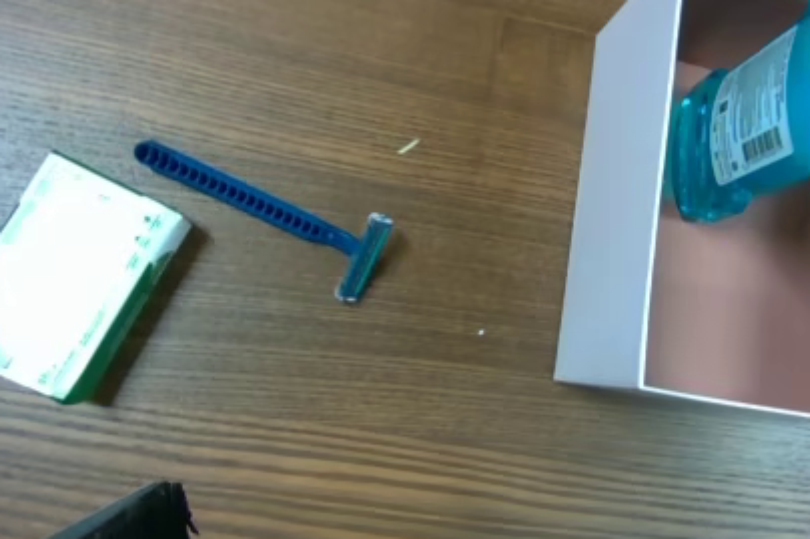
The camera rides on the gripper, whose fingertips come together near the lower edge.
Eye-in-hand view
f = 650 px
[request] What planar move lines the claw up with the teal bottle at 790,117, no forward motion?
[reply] Move the gripper 11.6 cm to the right and 1.9 cm up.
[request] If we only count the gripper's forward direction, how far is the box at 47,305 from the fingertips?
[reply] 15.1 cm in the pointing direction.
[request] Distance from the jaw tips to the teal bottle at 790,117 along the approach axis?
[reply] 19.3 cm.
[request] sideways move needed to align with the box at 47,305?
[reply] About 17.7 cm to the left, I think.
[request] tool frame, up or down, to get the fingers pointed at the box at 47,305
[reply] In the tool frame, the vertical direction toward the box at 47,305 is down.
